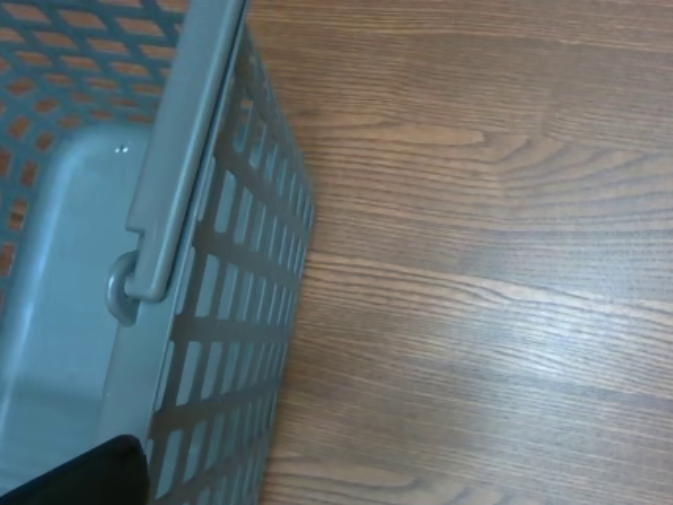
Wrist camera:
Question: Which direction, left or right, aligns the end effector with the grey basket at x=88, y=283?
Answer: The answer is left.

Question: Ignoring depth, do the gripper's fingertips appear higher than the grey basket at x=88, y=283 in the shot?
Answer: No.

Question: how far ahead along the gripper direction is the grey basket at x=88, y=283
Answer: 12.5 in from the fingertips.

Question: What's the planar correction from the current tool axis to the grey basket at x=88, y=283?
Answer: It's 10.7 in to the left and 4.6 in down in the gripper's frame.

